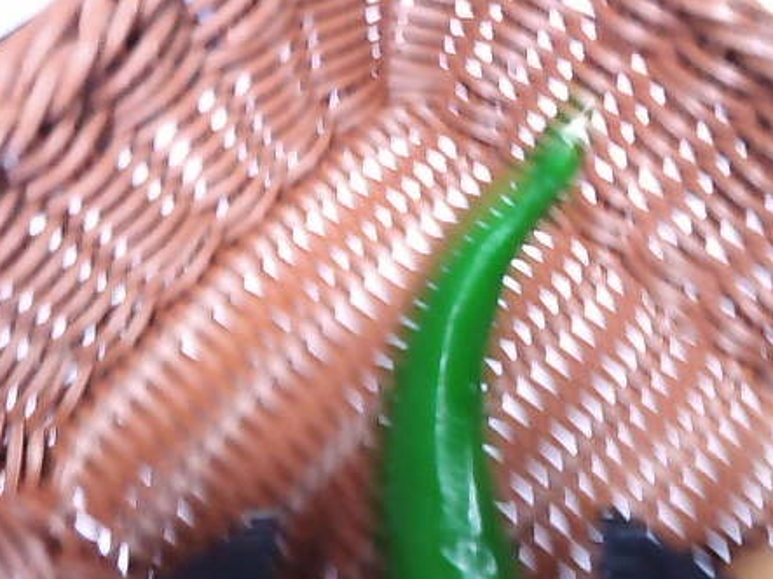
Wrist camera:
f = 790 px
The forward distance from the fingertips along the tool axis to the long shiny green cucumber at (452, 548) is 0.7 cm.
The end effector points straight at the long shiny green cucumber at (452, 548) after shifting 0.2 cm right and 0.7 cm down.
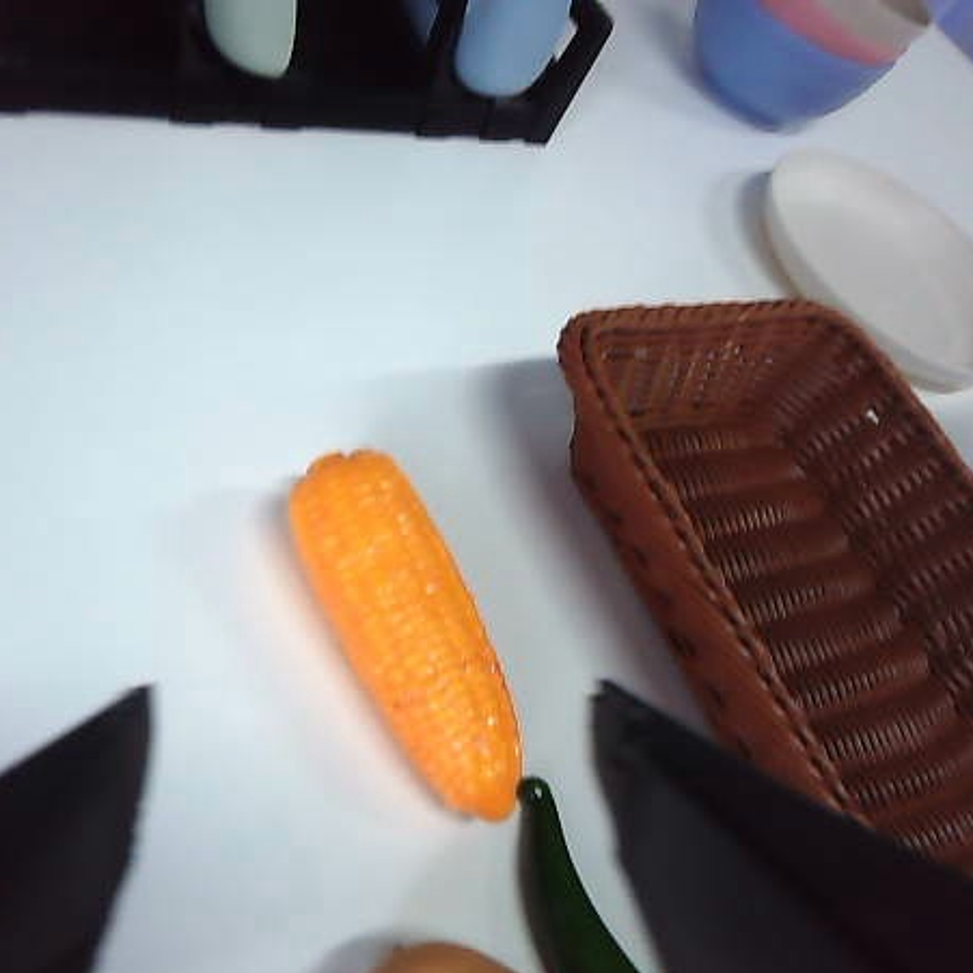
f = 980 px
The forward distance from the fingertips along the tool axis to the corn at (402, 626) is 17.3 cm.
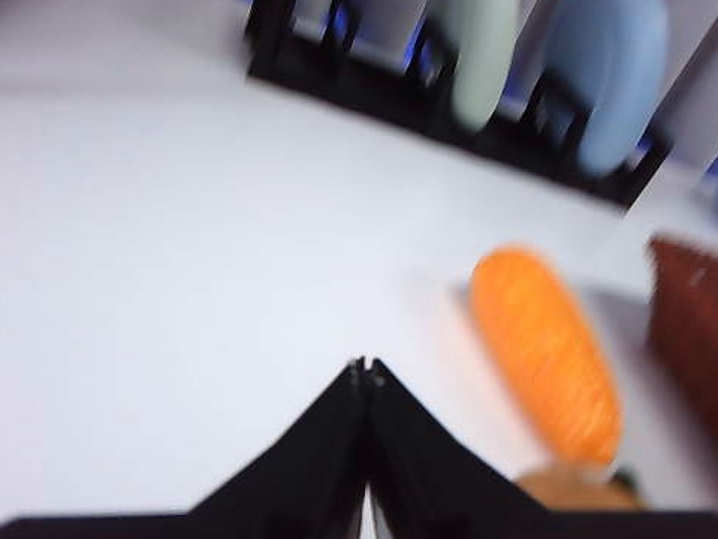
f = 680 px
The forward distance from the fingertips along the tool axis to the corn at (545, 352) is 17.7 cm.
